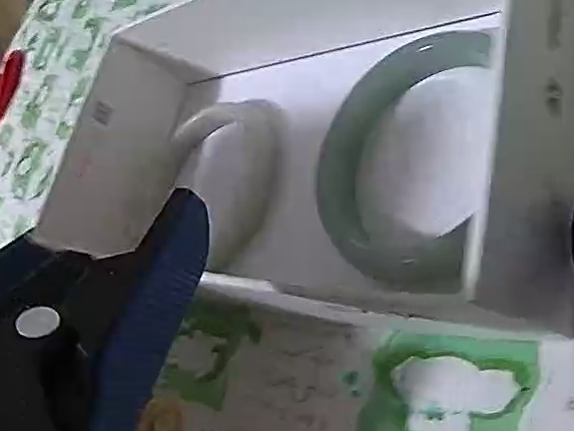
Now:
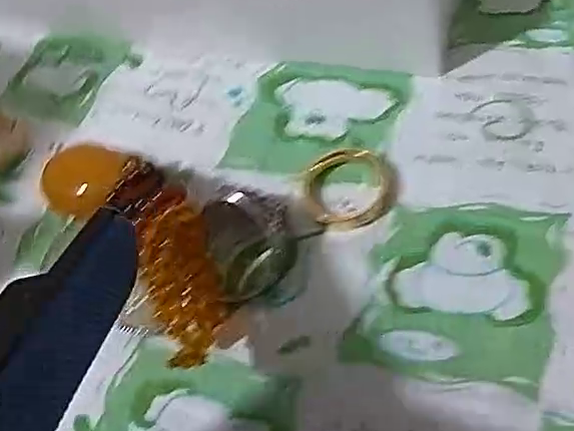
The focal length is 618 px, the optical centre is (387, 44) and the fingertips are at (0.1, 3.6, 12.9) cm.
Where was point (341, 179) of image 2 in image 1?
out of view
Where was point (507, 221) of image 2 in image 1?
out of view
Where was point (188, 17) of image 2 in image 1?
[291, 285]
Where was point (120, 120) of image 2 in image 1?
[251, 412]
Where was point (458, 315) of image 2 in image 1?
out of view
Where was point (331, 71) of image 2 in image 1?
[446, 345]
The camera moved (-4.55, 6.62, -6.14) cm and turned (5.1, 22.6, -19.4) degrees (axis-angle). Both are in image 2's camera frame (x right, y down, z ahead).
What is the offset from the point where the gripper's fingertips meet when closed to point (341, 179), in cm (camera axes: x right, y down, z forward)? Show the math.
Match in image 1: out of view, so can't triangulate
Depth by eye ≈ 15.3 cm
Right of the camera = (x - centre x) · depth / focal length = (341 - 387) · 15.3 / 618 = -1.1 cm
Down from the camera = (y - centre y) · depth / focal length = (179 - 44) · 15.3 / 618 = 3.3 cm
From the fingertips = (right, down, depth) - fingertips = (-1.1, 3.3, 15.3) - (0.1, 3.6, 12.9) = (-1.2, -0.3, 2.4) cm
Is that point where the fingertips would close? no
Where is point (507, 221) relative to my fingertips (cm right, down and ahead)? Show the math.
Match in image 1: out of view, so can't triangulate
Depth by eye ≈ 13.9 cm
Right of the camera ≈ 2.8 cm
Down from the camera ≈ 4.1 cm
From the fingertips = (right, down, depth) - fingertips = (2.8, 4.1, 13.9) - (0.1, 3.6, 12.9) = (2.7, 0.5, 1.0) cm
Is that point where the fingertips would close? maybe
